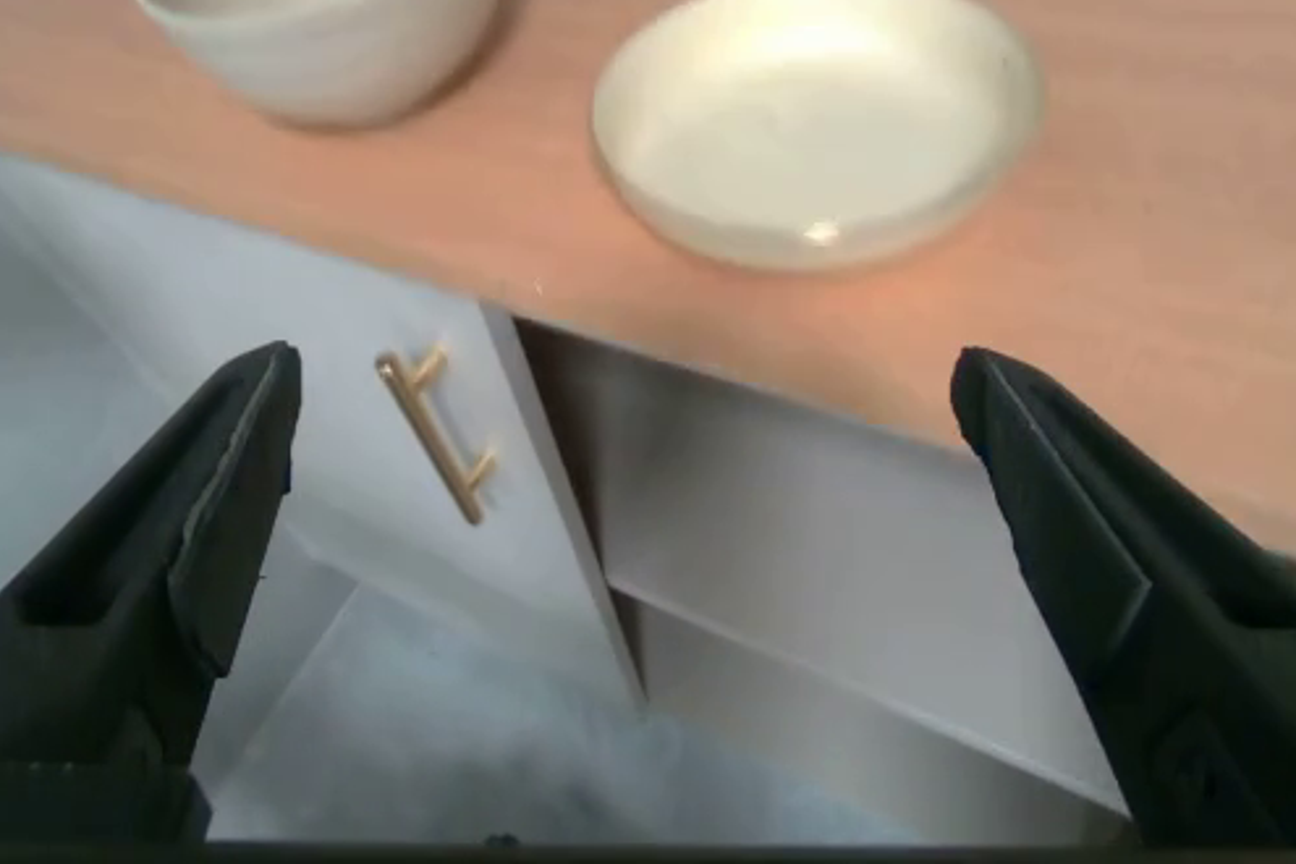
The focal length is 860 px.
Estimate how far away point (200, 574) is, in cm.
8.4
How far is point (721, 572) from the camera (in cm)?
57.7
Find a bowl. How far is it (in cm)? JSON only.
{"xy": [325, 11], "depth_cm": 26.3}
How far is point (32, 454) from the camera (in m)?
0.665
